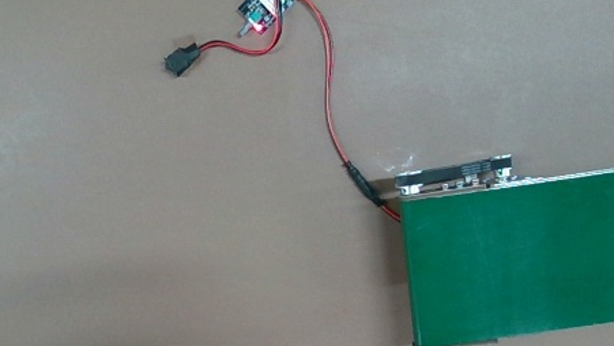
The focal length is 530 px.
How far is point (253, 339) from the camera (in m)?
0.599
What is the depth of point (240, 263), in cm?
58.5
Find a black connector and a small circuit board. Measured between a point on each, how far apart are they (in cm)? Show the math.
Black connector: pixel (177, 61), depth: about 53.8 cm
Small circuit board: pixel (256, 10), depth: about 53.1 cm
Offset in the image plane: about 9.5 cm
Depth offset = 53.8 - 53.1 = 0.7 cm
Total distance = sqrt(offset in the image plane^2 + depth offset^2) = sqrt(9.5^2 + 0.7^2) = 9.5 cm
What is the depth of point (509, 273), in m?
0.505
